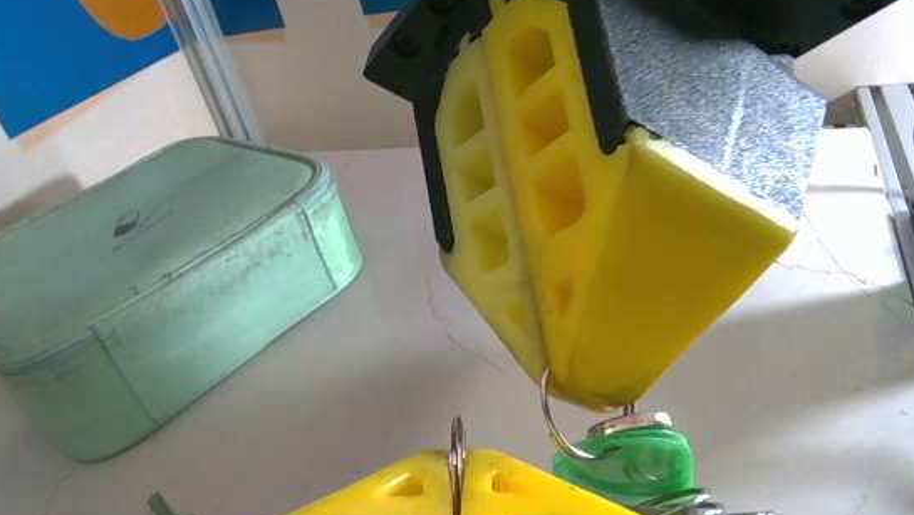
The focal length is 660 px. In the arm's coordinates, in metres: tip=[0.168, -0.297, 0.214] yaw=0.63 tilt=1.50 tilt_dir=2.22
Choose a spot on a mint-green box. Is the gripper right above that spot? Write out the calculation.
Mint-green box: pixel (146, 294)
Spot straight below the gripper: below the image
Offset right in the image ~ -0.219 m
Offset up in the image ~ 0.268 m
Image right, in the arm's axes = (cos(yaw), sin(yaw)) = (cos(0.63), sin(0.63)) = (0.808, 0.589)
Image up, in the arm's axes = (-sin(yaw), cos(yaw)) = (-0.589, 0.808)
Move = offset right * image right + offset up * image up = -0.219 * (0.808, 0.589) + 0.268 * (-0.589, 0.808) = (-0.335, 0.088) m
New position = tip + move = (0.168, -0.297) + (-0.335, 0.088) = (-0.167, -0.209) m
Length of the move = sqrt((-0.335)**2 + 0.088**2) = 0.346 m
Lined up (within 0.02 m)? 0.346 >= 0.02, so no
